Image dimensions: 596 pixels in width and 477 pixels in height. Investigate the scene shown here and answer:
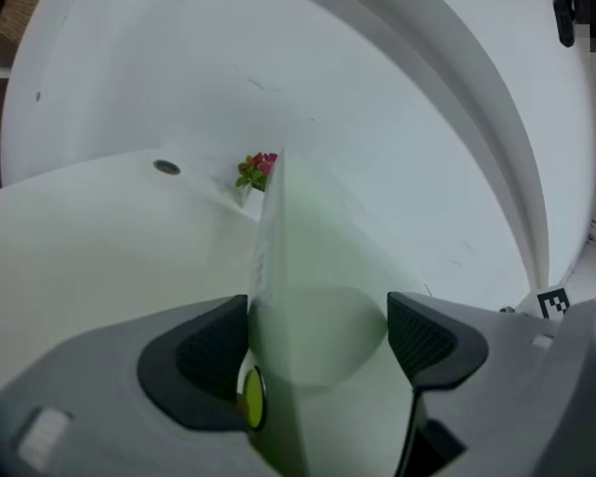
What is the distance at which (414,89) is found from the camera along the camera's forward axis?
379mm

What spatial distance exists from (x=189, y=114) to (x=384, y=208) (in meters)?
0.67

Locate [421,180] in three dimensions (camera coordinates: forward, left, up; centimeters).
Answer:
(52.3, -42.4, 19.0)

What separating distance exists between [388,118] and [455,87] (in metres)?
0.32

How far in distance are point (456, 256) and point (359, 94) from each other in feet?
2.80

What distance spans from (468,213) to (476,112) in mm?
433

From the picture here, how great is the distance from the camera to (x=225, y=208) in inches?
17.42

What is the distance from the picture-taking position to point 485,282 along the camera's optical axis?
875mm

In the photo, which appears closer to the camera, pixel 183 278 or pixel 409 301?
pixel 409 301

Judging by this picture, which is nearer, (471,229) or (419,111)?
(419,111)

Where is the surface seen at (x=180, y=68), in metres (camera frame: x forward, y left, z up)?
(0.337, 0.346, 0.444)

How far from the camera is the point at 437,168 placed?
504 millimetres

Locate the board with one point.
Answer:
[297,299]

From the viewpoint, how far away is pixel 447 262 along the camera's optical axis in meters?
0.72

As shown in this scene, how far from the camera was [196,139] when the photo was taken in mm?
438

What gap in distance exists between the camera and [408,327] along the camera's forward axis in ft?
0.23

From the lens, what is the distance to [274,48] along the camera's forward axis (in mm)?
329

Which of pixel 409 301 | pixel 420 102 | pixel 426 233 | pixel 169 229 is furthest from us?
pixel 426 233
